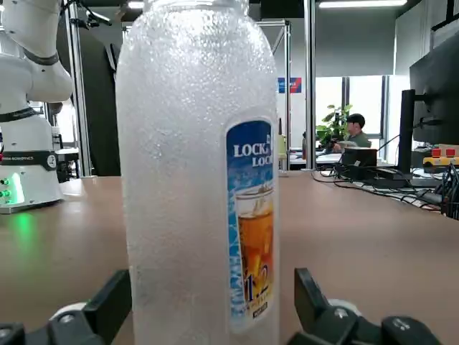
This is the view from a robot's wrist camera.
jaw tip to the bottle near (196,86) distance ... 99mm
